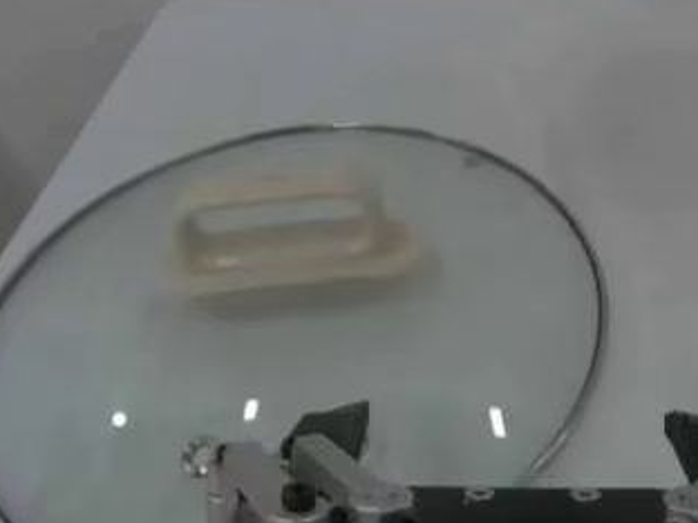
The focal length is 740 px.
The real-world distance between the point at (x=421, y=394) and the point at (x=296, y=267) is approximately 0.076 m.
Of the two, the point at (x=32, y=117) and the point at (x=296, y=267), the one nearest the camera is the point at (x=296, y=267).
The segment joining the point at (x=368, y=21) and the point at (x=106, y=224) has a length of 0.270 m.
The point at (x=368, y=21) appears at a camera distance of 0.574 m.
